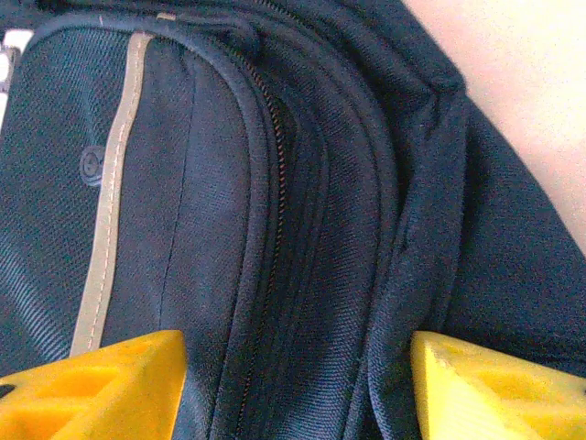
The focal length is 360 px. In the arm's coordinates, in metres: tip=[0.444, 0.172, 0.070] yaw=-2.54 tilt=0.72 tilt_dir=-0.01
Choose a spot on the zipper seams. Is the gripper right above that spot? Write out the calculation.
Zipper seams: pixel (275, 202)
Going straight down, the gripper lands at: (307, 341)
Offset right in the image ≈ -0.006 m
Offset up in the image ≈ 0.038 m
Image right, in the arm's axes = (cos(yaw), sin(yaw)) = (cos(-2.54), sin(-2.54)) = (-0.824, -0.566)
Image up, in the arm's axes = (-sin(yaw), cos(yaw)) = (0.566, -0.824)
Move = offset right · image right + offset up · image up = -0.006 · (-0.824, -0.566) + 0.038 · (0.566, -0.824) = (0.026, -0.028) m
Target = tip + move = (0.444, 0.172) + (0.026, -0.028) = (0.470, 0.144) m
Distance to move = √(0.026² + (-0.028)²) = 0.038 m
Lined up (within 0.02 m)? 0.038 ≥ 0.02, so no
